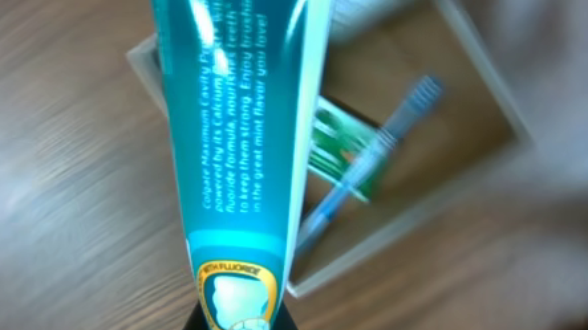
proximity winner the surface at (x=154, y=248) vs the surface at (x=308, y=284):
surface at (x=308, y=284)
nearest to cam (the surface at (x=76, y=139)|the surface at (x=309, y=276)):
surface at (x=309, y=276)
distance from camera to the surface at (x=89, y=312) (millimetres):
360
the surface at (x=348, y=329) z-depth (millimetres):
390
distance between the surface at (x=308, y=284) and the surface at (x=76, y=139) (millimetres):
230
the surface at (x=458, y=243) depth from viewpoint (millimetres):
397
